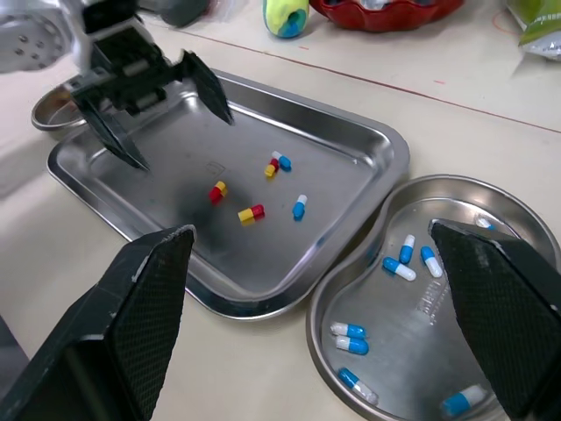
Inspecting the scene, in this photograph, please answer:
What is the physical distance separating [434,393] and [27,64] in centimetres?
41.7

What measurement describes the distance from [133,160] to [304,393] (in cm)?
18.8

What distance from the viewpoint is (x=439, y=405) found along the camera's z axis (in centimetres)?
17.2

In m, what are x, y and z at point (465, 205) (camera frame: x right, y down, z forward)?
(0.134, -0.004, 0.245)

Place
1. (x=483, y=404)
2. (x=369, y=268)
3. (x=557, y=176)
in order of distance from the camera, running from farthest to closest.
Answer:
(x=557, y=176)
(x=369, y=268)
(x=483, y=404)

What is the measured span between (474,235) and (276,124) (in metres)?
0.29

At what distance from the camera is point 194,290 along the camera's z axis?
0.21 meters

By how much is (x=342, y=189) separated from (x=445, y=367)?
0.15m

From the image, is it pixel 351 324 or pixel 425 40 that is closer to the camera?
pixel 351 324

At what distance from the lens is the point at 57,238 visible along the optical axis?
28.4 centimetres

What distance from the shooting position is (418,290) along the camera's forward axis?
21.6 cm

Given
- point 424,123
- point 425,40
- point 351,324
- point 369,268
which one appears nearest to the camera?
point 351,324

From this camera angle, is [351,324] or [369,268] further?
[369,268]

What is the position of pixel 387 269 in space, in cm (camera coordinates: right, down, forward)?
(7.0, 3.9, 22.7)

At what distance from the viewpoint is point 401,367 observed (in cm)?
18.8

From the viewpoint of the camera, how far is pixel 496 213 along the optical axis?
0.765 feet

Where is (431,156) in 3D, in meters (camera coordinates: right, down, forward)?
(0.127, -0.046, 0.287)

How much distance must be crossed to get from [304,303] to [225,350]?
0.181 ft

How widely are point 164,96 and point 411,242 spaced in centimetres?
23.9

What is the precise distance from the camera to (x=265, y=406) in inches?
7.14

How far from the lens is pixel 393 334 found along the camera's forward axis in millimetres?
200

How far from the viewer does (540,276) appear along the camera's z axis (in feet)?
0.21
